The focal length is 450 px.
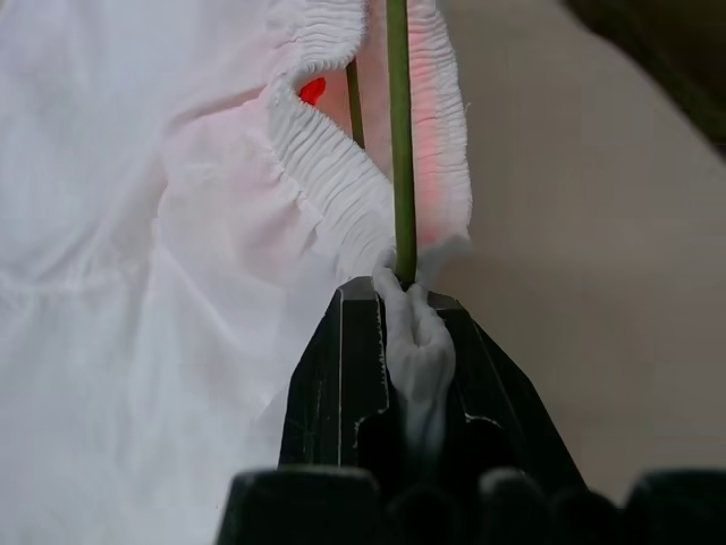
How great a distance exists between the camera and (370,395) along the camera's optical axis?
59 mm

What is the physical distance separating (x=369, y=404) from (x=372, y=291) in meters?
0.024

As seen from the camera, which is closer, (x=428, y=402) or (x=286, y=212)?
(x=428, y=402)

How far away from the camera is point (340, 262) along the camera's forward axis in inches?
4.42

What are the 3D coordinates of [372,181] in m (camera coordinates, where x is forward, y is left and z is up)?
(0.108, -0.004, 0.021)

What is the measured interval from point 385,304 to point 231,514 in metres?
0.039

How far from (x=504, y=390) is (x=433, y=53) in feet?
0.286

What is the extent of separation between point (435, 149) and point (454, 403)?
7.1 cm

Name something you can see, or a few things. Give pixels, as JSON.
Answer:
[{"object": "thin green hanger", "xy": [397, 136]}]

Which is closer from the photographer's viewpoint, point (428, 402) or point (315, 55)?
point (428, 402)

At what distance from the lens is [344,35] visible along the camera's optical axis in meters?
0.119

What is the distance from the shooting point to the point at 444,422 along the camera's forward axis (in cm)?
6.2

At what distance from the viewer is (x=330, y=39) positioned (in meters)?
0.120

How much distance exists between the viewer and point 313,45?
0.124m

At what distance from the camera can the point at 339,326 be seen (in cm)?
7.0

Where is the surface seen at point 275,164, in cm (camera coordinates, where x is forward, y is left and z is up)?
(12.7, 2.3, 3.0)

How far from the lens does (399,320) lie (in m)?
0.069

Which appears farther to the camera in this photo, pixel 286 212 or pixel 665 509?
pixel 286 212
